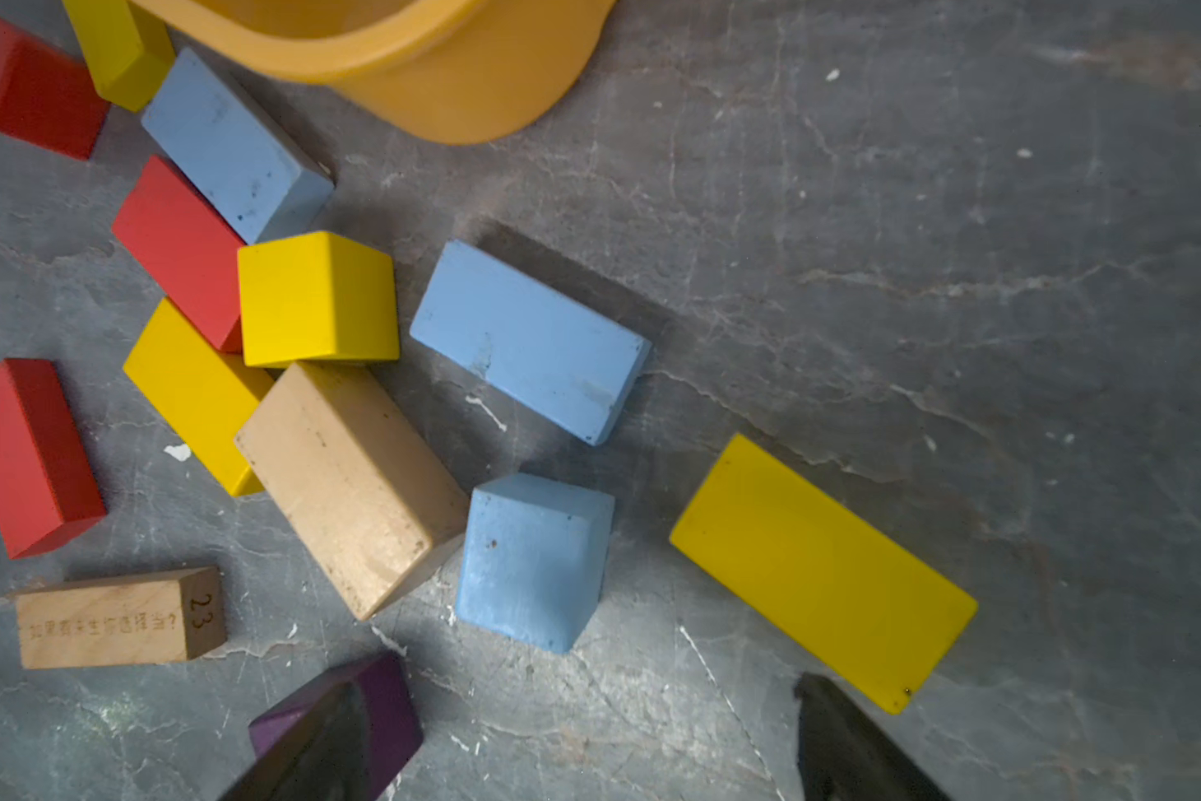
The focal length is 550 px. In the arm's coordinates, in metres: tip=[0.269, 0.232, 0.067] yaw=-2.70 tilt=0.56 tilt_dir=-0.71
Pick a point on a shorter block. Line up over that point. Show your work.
Shorter block: at (539, 531)
Going straight down, the gripper lands at: (634, 598)
Offset right in the image ≈ -0.017 m
Offset up in the image ≈ 0.022 m
Image right, in the arm's axes = (cos(yaw), sin(yaw)) = (cos(-2.70), sin(-2.70)) = (-0.904, -0.427)
Image up, in the arm's axes = (-sin(yaw), cos(yaw)) = (0.427, -0.904)
Move = offset right × image right + offset up × image up = -0.017 × (-0.904, -0.427) + 0.022 × (0.427, -0.904) = (0.025, -0.013) m
New position = tip + move = (0.269, 0.232) + (0.025, -0.013) = (0.294, 0.219) m
Distance to move = √(0.025² + (-0.013)²) = 0.028 m
Lined up already (within 0.02 m)? 0.028 ≥ 0.02, so no
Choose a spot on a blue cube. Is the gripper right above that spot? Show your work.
Blue cube: at (533, 342)
Going straight down, the gripper lands at: (634, 598)
Offset right in the image ≈ -0.023 m
Offset up in the image ≈ 0.064 m
Image right, in the arm's axes = (cos(yaw), sin(yaw)) = (cos(-2.70), sin(-2.70)) = (-0.904, -0.427)
Image up, in the arm's axes = (-sin(yaw), cos(yaw)) = (0.427, -0.904)
Move = offset right × image right + offset up × image up = -0.023 × (-0.904, -0.427) + 0.064 × (0.427, -0.904) = (0.048, -0.048) m
New position = tip + move = (0.269, 0.232) + (0.048, -0.048) = (0.317, 0.184) m
Distance to move = √(0.048² + (-0.048)²) = 0.068 m
Lined up (within 0.02 m)? 0.068 ≥ 0.02, so no
